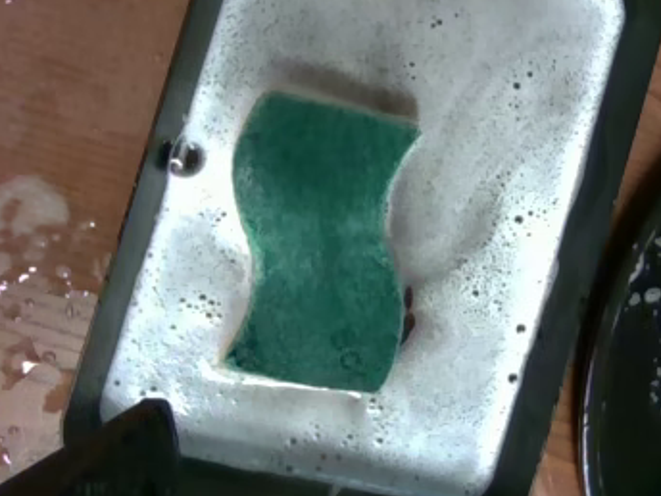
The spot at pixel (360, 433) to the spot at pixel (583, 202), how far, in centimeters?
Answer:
14 centimeters
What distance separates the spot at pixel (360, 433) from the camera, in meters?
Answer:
0.28 meters
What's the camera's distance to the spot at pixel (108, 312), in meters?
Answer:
0.26 meters
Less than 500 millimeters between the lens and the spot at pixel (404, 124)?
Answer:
yep
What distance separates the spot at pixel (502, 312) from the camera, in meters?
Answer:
0.28 meters
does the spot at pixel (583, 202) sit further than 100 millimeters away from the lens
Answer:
yep
